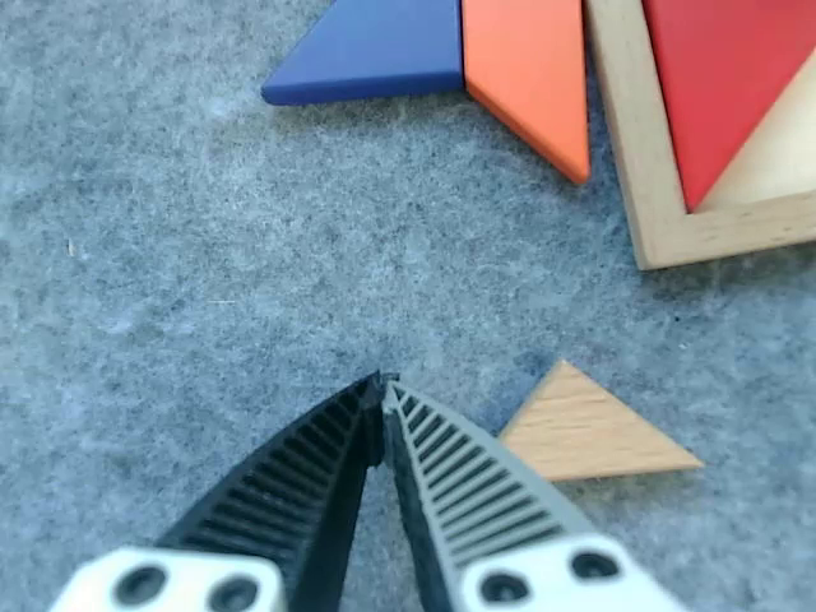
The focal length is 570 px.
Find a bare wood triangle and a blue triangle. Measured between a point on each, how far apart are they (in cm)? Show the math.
Bare wood triangle: pixel (587, 427), depth ≈ 11.5 cm
Blue triangle: pixel (376, 58), depth ≈ 12.5 cm
Difference in the image plane ≈ 8.9 cm
Depth difference = 12.5 − 11.5 = 1.0 cm
Straight-line distance = √(difference in the image plane² + depth difference²) = √(8.9² + 1.0²) = 9.0 cm
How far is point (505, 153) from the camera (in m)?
0.127
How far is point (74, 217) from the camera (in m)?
0.140
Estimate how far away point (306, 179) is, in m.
0.133
